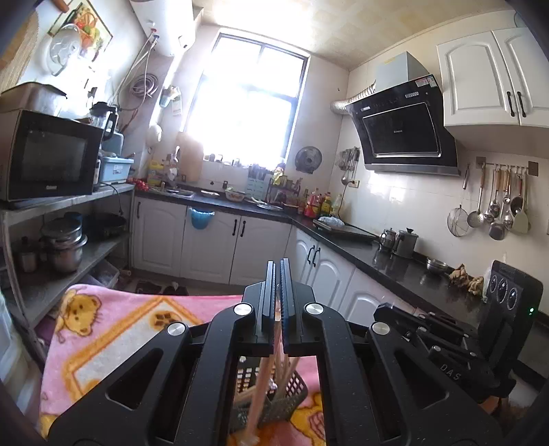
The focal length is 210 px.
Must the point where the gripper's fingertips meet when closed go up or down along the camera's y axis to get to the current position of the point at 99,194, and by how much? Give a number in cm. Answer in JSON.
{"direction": "up", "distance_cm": 15.3}

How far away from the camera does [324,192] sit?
7.429 ft

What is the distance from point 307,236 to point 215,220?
0.675 meters

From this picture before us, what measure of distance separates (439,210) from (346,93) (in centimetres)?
190.9

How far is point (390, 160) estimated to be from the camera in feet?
4.437

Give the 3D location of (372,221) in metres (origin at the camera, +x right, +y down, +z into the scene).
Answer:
(0.800, 0.018, 1.588)

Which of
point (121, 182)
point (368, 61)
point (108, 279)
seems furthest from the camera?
point (368, 61)

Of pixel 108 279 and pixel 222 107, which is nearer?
pixel 108 279

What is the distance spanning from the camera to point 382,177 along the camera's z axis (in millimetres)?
1545

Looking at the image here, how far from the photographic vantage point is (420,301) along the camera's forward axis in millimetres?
537

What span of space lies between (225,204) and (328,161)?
128.0 cm

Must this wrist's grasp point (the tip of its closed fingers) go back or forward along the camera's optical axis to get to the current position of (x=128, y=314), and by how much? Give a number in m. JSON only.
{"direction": "forward", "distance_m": 0.291}

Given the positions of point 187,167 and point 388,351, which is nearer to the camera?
point 388,351

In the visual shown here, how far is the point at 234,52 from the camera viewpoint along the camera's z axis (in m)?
1.879

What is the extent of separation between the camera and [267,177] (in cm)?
212.4

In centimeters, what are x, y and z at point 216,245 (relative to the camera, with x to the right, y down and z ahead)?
(-43.6, 20.5, 156.3)

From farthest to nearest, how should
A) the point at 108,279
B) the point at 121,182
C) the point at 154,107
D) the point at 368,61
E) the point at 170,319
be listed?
the point at 368,61 > the point at 154,107 > the point at 121,182 > the point at 108,279 > the point at 170,319

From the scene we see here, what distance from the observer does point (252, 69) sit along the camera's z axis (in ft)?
6.480

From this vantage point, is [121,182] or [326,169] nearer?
[121,182]

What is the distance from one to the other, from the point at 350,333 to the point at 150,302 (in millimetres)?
627

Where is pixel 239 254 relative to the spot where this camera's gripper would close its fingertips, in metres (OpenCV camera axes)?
(-0.269, 0.241, 1.500)

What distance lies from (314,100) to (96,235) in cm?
242.1

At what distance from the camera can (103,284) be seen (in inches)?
32.89

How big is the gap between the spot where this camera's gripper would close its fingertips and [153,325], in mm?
490

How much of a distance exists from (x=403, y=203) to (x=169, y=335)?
61.87 inches

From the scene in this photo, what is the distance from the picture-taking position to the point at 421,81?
760 millimetres

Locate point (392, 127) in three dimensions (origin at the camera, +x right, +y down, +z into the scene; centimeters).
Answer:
(81.1, -62.9, 119.0)
